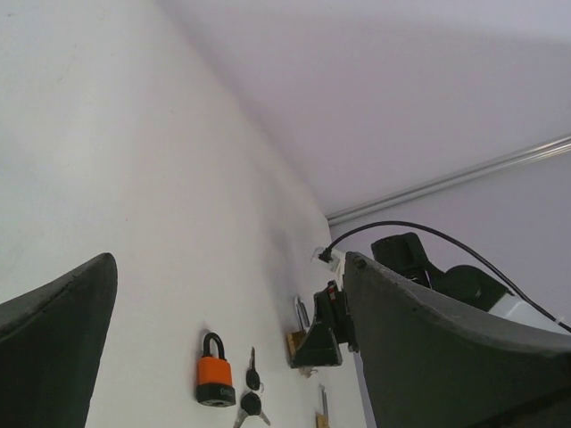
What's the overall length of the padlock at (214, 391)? Best guess, 0.068 m.
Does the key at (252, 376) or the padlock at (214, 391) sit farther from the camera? I think the key.
